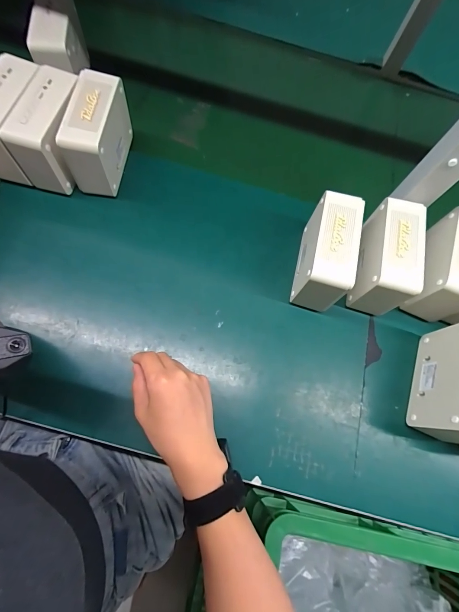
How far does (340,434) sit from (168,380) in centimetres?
25.9

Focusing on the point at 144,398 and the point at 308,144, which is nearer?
the point at 144,398

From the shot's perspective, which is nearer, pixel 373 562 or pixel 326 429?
pixel 326 429

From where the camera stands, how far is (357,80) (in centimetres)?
65.5

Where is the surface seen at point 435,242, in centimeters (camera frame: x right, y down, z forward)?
(29.1, -8.9, 41.4)

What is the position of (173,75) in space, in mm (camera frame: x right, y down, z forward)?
(-112, -464, 591)

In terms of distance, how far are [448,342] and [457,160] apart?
0.225m

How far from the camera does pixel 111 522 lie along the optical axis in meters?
0.393

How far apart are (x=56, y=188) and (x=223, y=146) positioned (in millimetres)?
319

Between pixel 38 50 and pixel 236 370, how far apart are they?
55.8 cm

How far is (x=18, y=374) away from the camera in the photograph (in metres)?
0.379

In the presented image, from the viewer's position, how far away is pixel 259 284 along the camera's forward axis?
1.561 ft

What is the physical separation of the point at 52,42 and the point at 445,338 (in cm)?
71.4

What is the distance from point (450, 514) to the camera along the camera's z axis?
384 millimetres

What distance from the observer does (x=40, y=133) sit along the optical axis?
0.376 metres

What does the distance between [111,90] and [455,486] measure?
2.349 feet

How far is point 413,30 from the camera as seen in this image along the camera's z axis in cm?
55.9

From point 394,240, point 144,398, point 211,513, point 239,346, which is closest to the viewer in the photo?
point 211,513

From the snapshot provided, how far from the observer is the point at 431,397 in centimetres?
38.4

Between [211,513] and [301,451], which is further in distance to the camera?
[301,451]

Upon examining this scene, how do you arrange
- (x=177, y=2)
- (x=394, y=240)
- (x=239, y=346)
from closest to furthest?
(x=394, y=240) → (x=239, y=346) → (x=177, y=2)

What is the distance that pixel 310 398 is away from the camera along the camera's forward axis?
1.347ft

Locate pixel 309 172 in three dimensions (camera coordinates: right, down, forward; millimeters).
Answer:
(166, -276, 607)
